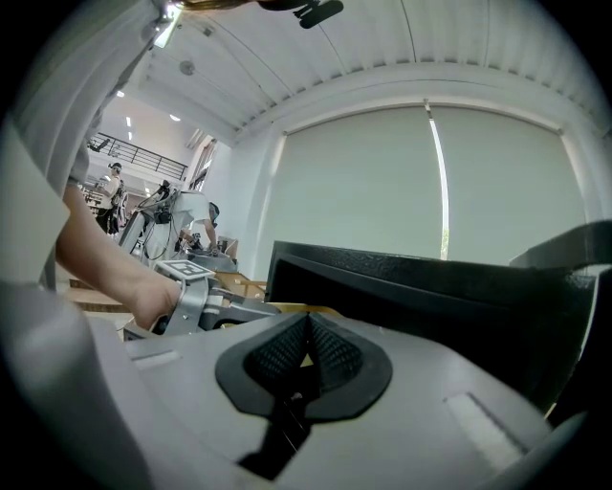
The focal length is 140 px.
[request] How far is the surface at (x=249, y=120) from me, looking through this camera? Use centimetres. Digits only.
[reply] 182.3
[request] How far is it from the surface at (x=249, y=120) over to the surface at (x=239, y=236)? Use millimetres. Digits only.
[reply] 1931
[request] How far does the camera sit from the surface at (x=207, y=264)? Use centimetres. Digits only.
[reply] 118.7
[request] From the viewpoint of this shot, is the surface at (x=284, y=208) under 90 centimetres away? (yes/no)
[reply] no
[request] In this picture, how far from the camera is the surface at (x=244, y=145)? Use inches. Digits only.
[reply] 76.4
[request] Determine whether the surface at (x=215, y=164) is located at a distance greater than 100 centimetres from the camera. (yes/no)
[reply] yes
